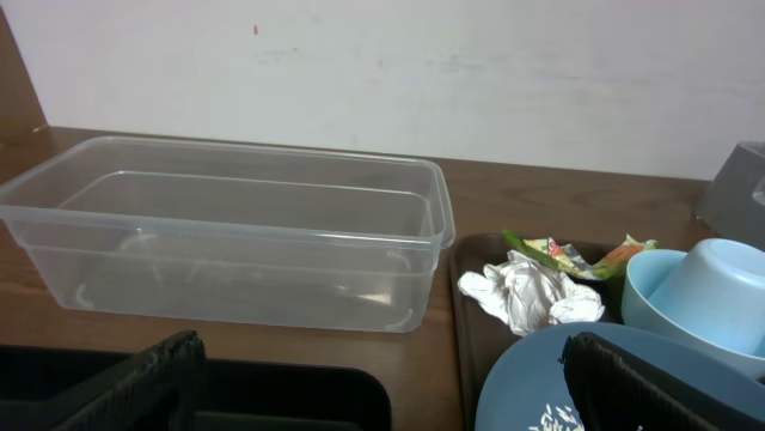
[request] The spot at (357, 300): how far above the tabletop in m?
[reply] 0.036 m
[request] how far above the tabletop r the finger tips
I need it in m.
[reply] 0.163 m
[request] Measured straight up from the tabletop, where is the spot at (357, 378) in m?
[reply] 0.039 m
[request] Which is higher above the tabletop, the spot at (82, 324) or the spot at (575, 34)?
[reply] the spot at (575, 34)
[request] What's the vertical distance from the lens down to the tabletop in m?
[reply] 0.242 m
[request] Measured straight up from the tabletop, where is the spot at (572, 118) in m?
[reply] 0.080 m
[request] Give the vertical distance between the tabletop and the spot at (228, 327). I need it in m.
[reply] 0.000 m
